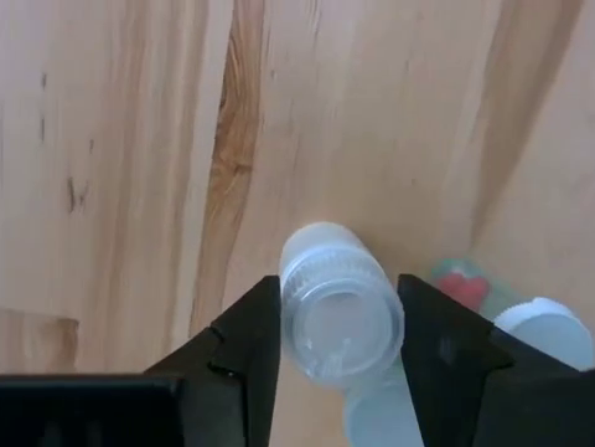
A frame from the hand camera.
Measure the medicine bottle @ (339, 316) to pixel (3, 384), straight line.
About 7.4 centimeters, straight-line.
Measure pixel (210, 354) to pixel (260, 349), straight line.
About 1.2 centimeters, straight-line.
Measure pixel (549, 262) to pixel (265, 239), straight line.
About 12.3 centimeters, straight-line.
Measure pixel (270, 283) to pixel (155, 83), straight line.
About 10.1 centimeters, straight-line.
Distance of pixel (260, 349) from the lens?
Looks like 7.4 centimeters.
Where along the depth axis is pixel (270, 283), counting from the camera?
I'd say 9.9 centimeters.
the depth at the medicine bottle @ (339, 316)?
9.9 centimeters or so.
